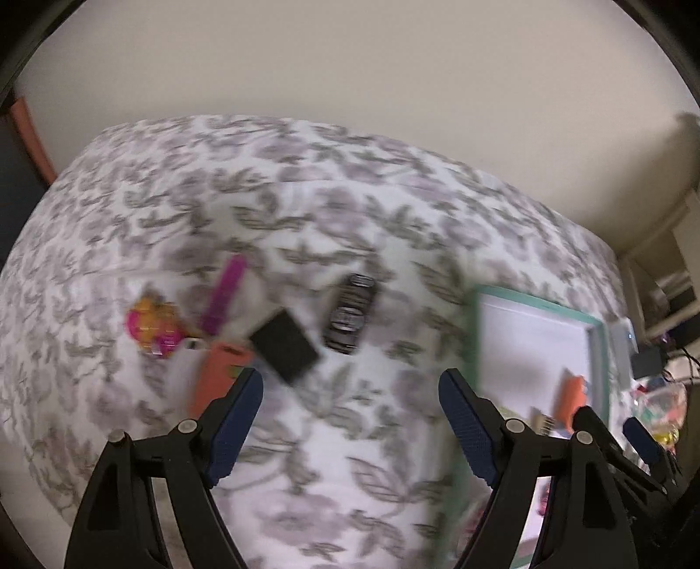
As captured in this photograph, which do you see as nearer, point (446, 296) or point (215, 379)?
point (215, 379)

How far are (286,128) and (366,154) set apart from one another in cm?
13.7

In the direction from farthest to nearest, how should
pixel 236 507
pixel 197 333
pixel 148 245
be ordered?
pixel 148 245, pixel 197 333, pixel 236 507

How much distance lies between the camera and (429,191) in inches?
12.36

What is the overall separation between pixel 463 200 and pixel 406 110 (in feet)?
0.549

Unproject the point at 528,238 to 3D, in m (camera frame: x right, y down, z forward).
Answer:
(0.252, -0.088, 0.309)

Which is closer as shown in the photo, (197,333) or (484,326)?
(197,333)

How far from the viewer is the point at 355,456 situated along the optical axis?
18.9 cm

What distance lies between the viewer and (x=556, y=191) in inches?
13.60

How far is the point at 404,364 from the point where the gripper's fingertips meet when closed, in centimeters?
10.8

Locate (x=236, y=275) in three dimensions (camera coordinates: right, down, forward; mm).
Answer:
(-103, -24, 233)

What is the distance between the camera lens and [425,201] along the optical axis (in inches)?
12.00

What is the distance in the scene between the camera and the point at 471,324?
0.232 metres

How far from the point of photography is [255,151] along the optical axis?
318 mm

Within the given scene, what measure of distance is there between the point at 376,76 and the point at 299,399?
1.383 ft

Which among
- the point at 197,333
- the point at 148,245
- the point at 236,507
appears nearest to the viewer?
the point at 236,507

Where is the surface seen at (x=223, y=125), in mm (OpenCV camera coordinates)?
(-211, -296, 347)

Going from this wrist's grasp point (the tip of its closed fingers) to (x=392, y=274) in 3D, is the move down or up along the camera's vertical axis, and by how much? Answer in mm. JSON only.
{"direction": "up", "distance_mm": 60}

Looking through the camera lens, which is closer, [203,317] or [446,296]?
[203,317]

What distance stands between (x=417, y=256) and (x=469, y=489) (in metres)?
0.237

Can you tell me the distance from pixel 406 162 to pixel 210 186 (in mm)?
264

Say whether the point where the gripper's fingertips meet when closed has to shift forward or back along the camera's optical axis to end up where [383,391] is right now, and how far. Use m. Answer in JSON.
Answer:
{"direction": "forward", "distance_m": 0.084}

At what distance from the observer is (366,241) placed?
271mm

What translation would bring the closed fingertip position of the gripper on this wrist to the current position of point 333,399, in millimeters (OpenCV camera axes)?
(-12, 45, 76)

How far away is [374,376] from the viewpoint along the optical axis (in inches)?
8.58

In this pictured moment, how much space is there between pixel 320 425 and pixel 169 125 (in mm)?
564

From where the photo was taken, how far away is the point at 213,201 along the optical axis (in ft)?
0.901
